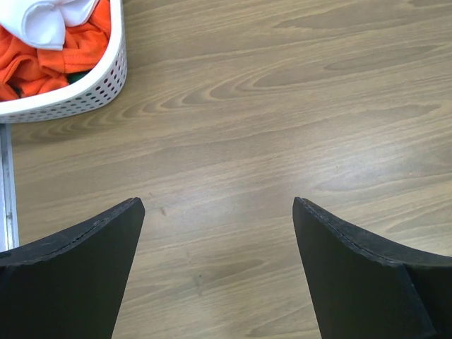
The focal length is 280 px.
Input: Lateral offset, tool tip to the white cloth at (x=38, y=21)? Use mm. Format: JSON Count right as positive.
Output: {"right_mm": -153}
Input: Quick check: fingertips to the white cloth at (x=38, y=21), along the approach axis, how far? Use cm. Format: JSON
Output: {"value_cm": 16.4}
